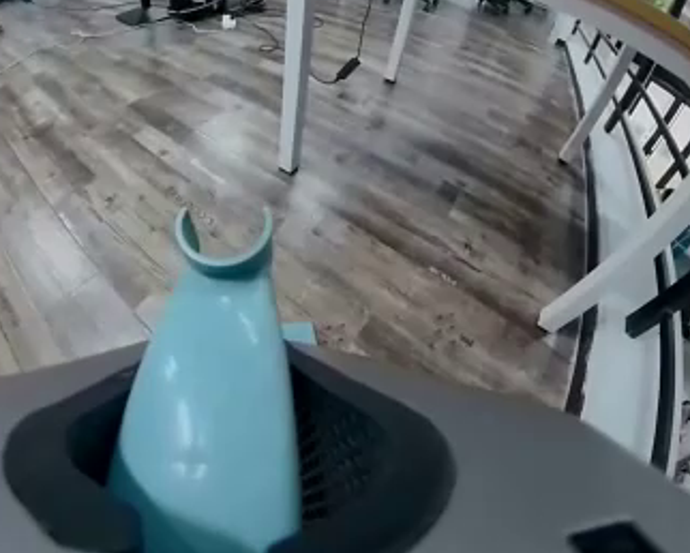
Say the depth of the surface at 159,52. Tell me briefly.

Close to 130.5 cm.

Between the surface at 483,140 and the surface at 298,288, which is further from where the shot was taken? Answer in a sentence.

The surface at 483,140 is deeper.

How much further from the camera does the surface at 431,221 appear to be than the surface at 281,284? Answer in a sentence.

The surface at 431,221 sits 22.4 cm further back.

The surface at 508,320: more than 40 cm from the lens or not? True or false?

true

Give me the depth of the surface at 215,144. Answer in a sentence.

Its depth is about 103.2 cm.

